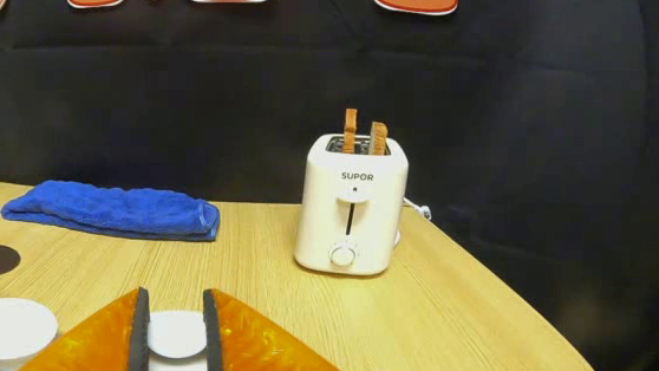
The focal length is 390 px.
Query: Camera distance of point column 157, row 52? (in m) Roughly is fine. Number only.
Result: 0.54
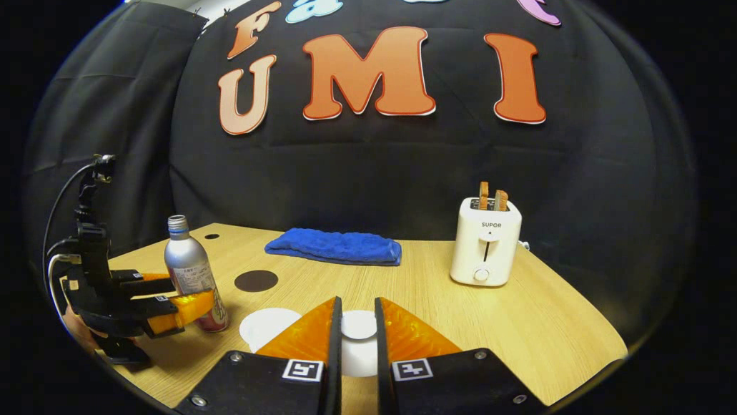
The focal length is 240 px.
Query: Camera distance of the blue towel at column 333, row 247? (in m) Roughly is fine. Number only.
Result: 0.57
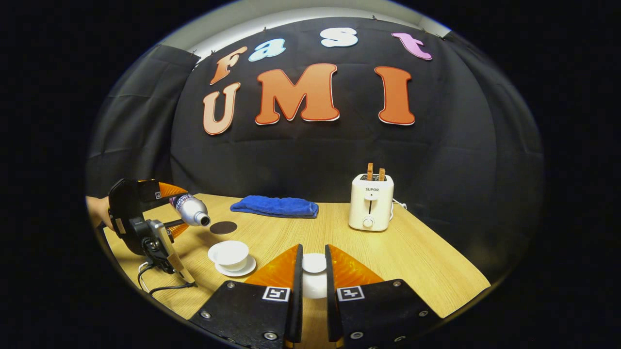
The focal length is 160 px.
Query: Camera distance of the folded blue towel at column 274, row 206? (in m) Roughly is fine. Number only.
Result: 0.59
